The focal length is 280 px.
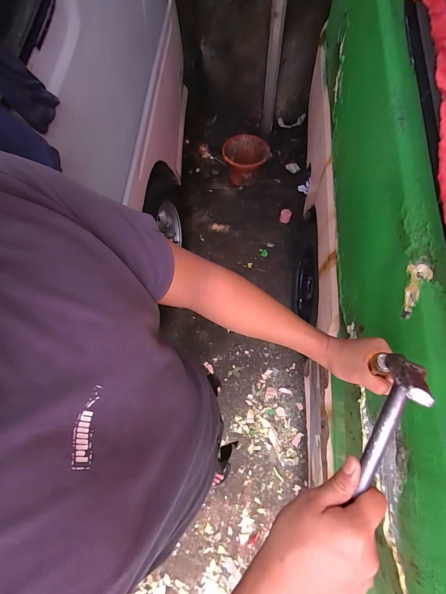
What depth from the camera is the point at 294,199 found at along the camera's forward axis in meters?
1.619

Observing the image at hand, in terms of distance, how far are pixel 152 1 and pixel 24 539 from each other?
1.457m

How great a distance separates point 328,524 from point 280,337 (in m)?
0.226

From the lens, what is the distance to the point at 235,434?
1.243 metres

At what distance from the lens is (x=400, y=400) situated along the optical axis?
0.794 feet

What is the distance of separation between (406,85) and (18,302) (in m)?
0.591

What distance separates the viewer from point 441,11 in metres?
0.372

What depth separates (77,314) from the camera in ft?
0.679

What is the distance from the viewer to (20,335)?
6.90 inches

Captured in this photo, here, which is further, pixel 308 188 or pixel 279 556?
pixel 308 188

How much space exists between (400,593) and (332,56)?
3.736 ft

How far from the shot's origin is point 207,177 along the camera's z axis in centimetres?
179.5

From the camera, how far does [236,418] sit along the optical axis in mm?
1268

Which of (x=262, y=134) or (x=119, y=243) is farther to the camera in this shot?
(x=262, y=134)

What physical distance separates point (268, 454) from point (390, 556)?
2.858 ft

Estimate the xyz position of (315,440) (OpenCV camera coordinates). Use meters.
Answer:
(0.260, 0.401, 0.781)

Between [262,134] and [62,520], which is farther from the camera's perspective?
[262,134]

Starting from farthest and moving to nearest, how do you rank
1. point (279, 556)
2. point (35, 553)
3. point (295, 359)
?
point (295, 359) → point (279, 556) → point (35, 553)

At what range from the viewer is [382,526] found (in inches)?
16.37

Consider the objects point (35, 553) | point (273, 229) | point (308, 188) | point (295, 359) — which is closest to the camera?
point (35, 553)

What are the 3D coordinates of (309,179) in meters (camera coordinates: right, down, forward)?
(0.323, -0.439, 1.043)

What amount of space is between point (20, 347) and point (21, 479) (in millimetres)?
73

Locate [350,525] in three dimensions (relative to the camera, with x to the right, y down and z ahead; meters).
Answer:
(0.105, 0.189, 0.231)
